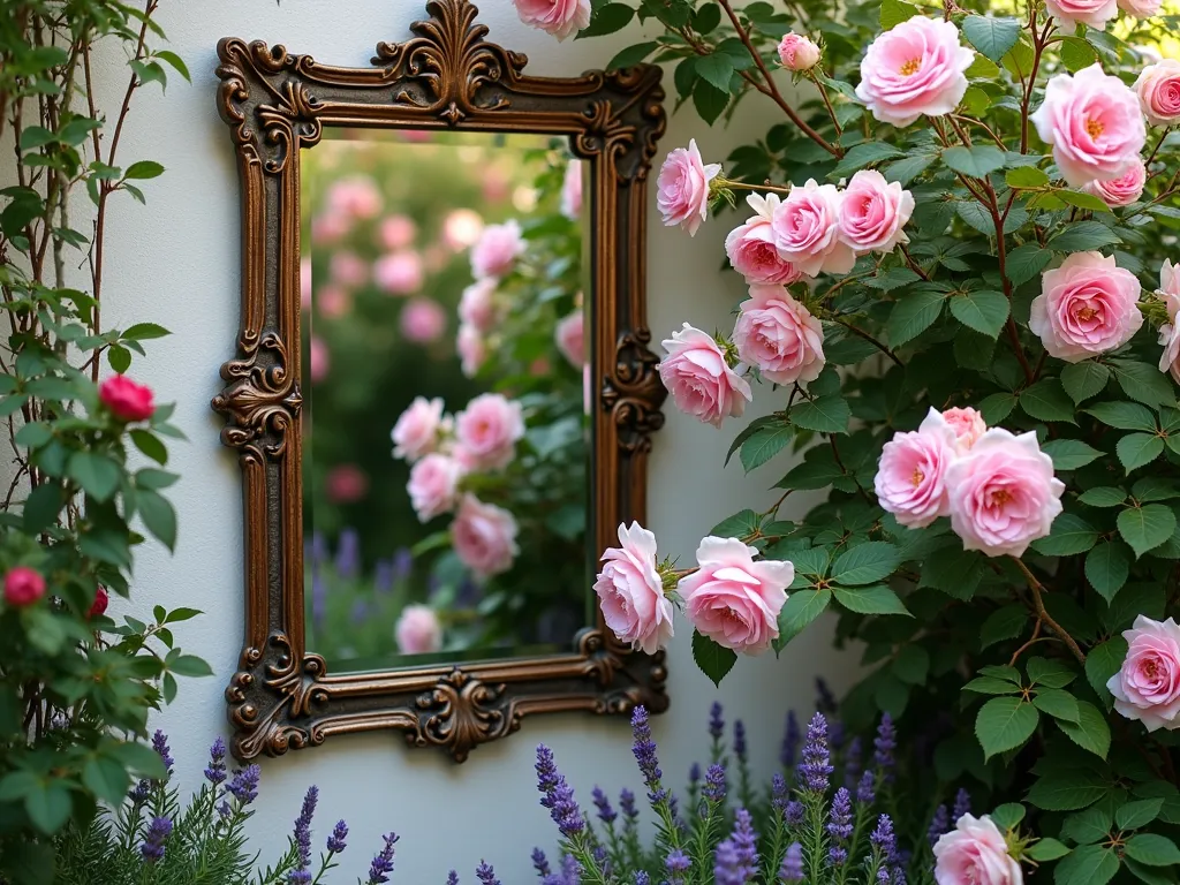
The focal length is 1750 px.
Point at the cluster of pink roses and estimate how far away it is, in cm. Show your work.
Location: (704, 594)
Opposite edges: (596, 584), (785, 600)
Apparent size = √((785 − 596)² + (600 − 584)²) = 190 px
Real size ≈ 11.6 cm
Distance = focal length × real size / apparent size = 1750 × 11.6 / 190 = 106.8 cm
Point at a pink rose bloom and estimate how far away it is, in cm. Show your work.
Location: (635, 591)
Opposite edges: (621, 523), (645, 652)
Apparent size = √((645 − 621)² + (652 − 523)²) = 131 px
Real size ≈ 8.2 cm
Distance = focal length × real size / apparent size = 1750 × 8.2 / 131 = 109.5 cm
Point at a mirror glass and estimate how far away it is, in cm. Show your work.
Location: (446, 399)
Opposite edges: (441, 658), (446, 135)
Apparent size = √((446 − 441)² + (658 − 135)²) = 523 px
Real size ≈ 41.4 cm
Distance = focal length × real size / apparent size = 1750 × 41.4 / 523 = 138.5 cm
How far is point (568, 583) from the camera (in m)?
1.358
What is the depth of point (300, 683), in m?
1.212
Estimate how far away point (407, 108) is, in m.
1.219
